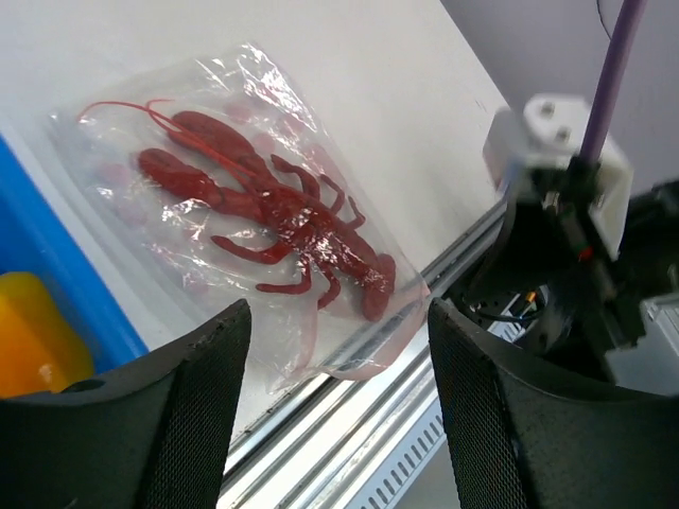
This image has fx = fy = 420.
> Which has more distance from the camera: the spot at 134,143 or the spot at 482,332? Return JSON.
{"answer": "spot at 134,143"}
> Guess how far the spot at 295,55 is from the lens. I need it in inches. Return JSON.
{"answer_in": 19.4}
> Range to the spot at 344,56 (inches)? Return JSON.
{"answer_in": 20.9}
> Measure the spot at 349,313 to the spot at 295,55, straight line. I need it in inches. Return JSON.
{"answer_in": 12.3}
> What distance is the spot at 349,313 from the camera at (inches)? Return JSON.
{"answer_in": 17.2}
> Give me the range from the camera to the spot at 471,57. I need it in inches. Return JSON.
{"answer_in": 26.1}
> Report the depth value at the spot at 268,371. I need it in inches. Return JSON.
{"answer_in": 15.0}
